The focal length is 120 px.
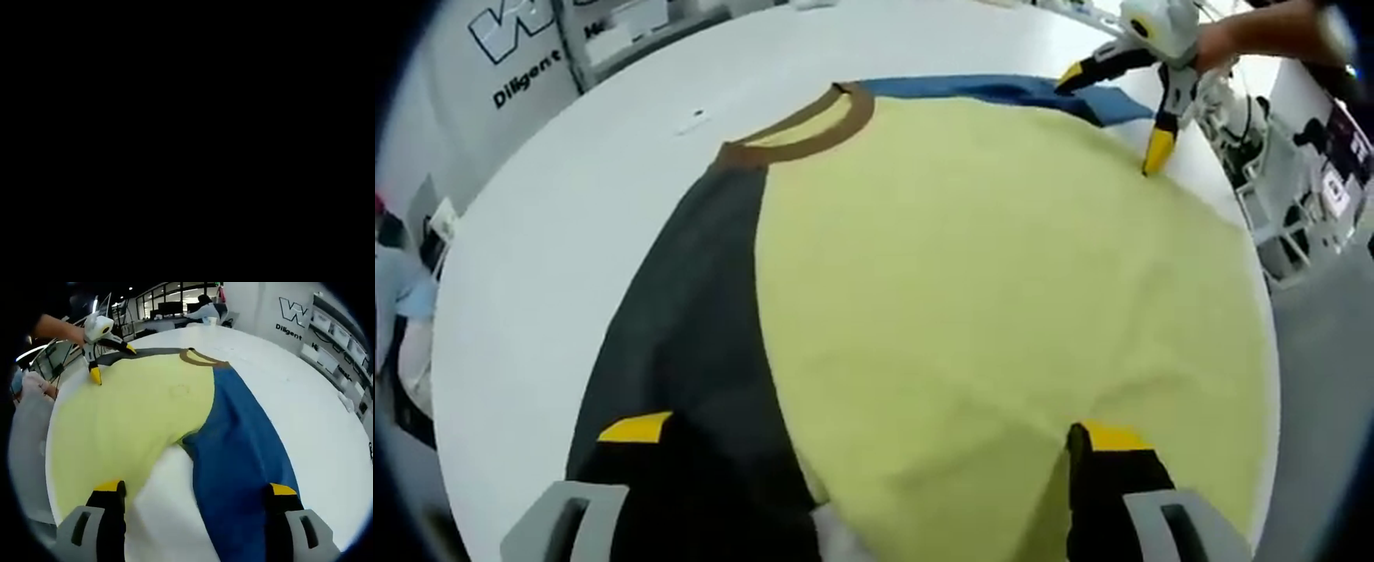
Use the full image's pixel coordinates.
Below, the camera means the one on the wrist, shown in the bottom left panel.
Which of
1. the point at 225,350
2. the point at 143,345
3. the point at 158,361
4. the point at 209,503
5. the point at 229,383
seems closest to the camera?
the point at 209,503

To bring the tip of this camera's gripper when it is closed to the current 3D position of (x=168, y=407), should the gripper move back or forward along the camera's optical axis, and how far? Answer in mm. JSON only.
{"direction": "forward", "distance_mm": 41}

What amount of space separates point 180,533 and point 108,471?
0.344 feet

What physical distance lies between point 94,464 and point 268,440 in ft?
0.75

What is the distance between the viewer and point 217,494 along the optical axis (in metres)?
0.10

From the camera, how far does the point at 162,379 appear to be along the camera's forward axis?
209mm

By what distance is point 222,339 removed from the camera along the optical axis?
1.376ft

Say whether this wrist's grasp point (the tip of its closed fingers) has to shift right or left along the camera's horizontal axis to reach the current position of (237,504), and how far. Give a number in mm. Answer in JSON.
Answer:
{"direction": "right", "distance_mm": 31}

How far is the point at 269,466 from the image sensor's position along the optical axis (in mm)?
118

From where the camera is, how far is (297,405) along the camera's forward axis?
0.18m

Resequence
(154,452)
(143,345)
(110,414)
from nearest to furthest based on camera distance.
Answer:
(154,452) < (110,414) < (143,345)

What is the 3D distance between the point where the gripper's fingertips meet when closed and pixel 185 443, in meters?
0.04

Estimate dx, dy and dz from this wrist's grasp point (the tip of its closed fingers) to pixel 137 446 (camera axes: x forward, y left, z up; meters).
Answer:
(0.007, 0.078, 0.033)

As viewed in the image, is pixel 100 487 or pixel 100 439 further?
pixel 100 439

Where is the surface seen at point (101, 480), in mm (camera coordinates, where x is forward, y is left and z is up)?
(106, 109, -62)

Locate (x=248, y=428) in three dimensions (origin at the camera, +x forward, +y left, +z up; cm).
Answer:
(14.9, -7.3, 0.0)

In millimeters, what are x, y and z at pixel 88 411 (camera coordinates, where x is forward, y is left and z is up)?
(174, 204, 33)

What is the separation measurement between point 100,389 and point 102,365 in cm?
19.7

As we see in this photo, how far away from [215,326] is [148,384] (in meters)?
0.92

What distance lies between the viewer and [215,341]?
1.290ft

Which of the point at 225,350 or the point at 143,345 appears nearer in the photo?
the point at 225,350

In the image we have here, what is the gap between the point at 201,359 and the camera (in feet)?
0.84

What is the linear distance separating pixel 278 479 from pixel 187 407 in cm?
15.0

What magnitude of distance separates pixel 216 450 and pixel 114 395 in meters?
0.21

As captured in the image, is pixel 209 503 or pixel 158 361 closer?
pixel 209 503

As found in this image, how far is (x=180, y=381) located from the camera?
0.671 feet

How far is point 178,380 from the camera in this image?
8.15 inches
